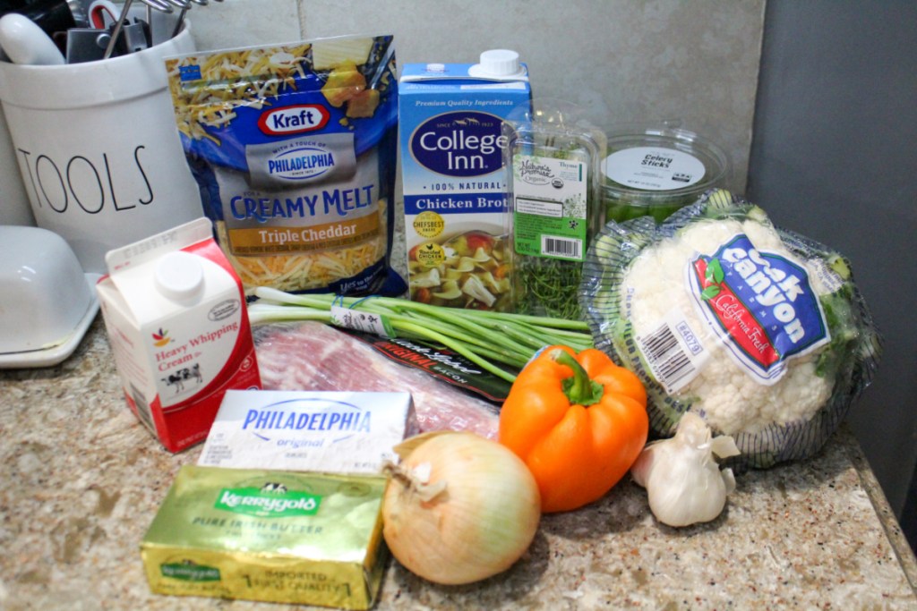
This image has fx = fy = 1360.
Q: How wide do my fingers need to spread to hold the chicken broth carton at pixel (458, 177) in millimeters?
A: 76 millimeters
Q: Width across the shredded cheese bag at pixel (296, 158), please. (in millimeters)
A: 193 millimeters
Q: how wide the plastic produce bag at pixel (732, 326) is in millimeters?
A: 199 millimeters
Q: Pick the larger object: the cream cheese box or the chicken broth carton at pixel (458, 177).
A: the chicken broth carton
Q: Camera-wise, the green onion at pixel (435, 326) or the plastic produce bag at pixel (732, 326), which is closer?
A: the plastic produce bag
